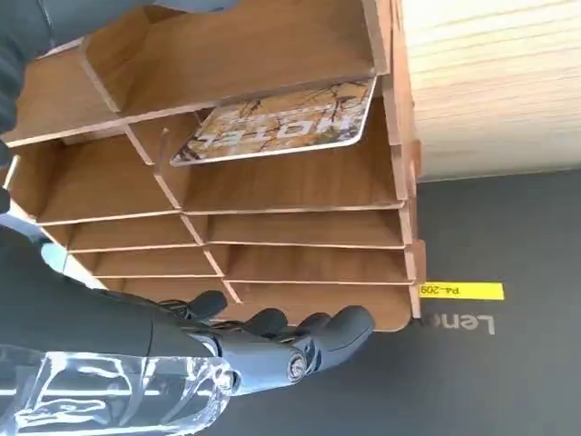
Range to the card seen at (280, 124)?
around 0.105 meters
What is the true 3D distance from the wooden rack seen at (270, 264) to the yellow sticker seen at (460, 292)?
around 0.127 meters
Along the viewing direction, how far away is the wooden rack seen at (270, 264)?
around 0.205 meters
